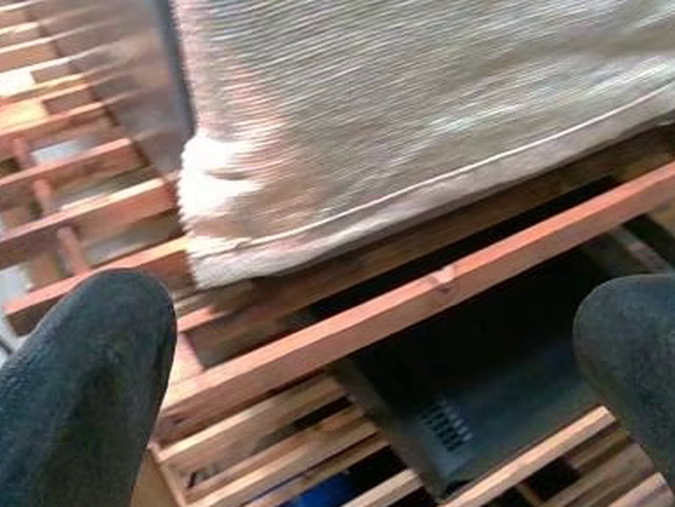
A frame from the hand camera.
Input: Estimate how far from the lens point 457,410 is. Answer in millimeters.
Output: I'd estimate 401 millimeters.
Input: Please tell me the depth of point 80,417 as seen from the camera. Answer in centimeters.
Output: The depth is 6.9 centimeters.
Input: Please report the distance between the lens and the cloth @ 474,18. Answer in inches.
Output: Close to 8.7 inches.
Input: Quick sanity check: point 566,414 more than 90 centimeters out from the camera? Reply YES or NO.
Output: NO
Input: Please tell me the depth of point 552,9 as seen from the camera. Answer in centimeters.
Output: I'd say 23.5 centimeters.
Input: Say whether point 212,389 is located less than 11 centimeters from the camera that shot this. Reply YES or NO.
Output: NO
